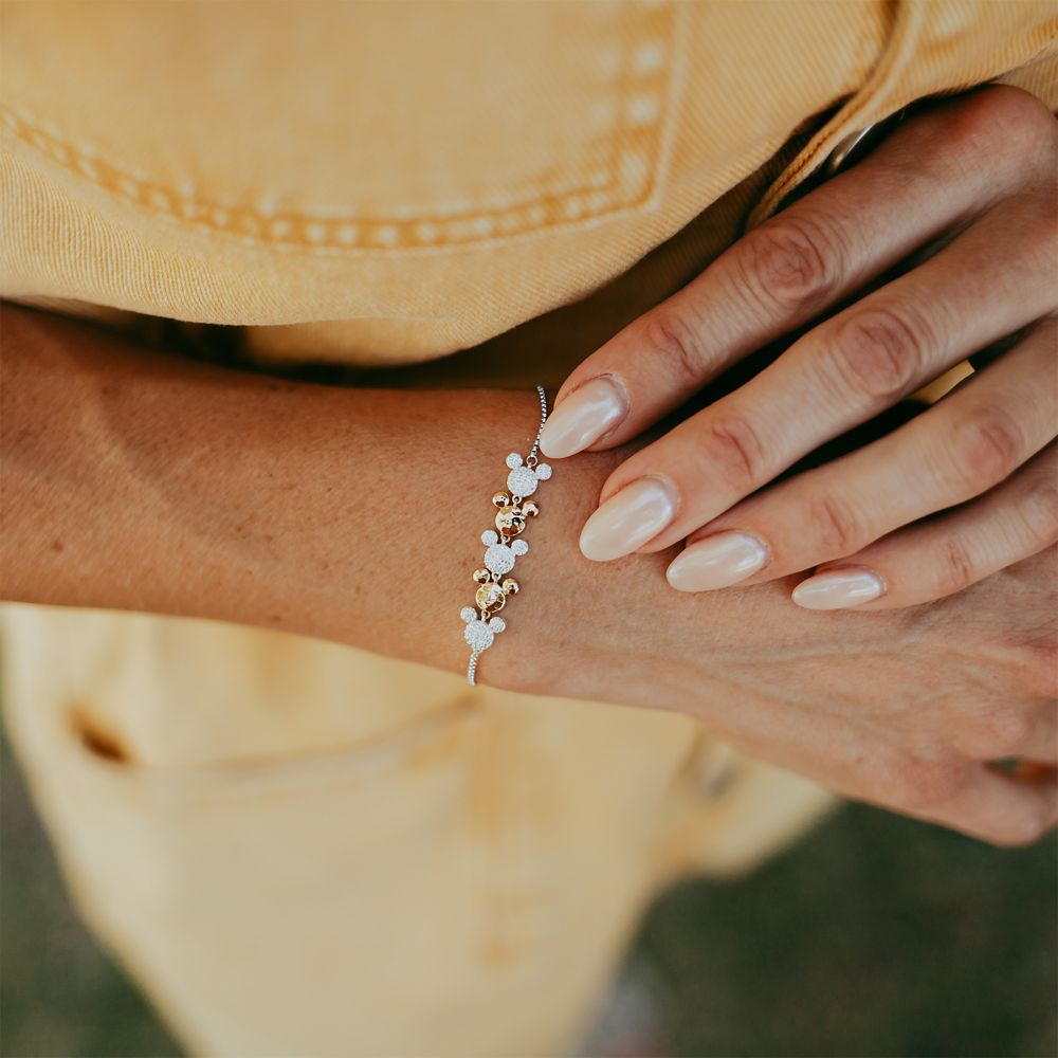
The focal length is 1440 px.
What depth would a depth sensor at the camera report for the bracelet @ (504,547) (mm)?
254 millimetres
